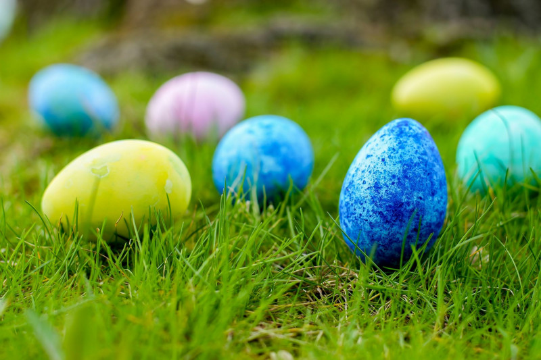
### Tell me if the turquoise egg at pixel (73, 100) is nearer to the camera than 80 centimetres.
yes

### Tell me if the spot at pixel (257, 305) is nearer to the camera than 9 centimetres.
no

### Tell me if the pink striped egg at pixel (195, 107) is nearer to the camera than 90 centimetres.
yes

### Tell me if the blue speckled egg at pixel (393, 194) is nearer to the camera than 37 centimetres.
yes

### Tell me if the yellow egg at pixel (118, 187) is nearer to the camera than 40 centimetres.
yes

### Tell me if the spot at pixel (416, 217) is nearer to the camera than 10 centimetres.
no

